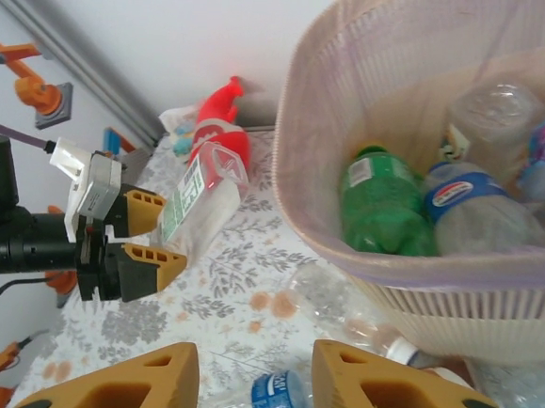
Question: Is nudging the green bottle at <379, 202> to the right in the camera frame the way to close the gap between it and the gripper?
Answer: no

Question: For a grab at the centre of this view, which way would the grab be too far relative to the green bottle at <379, 202>, left or right?
Answer: left

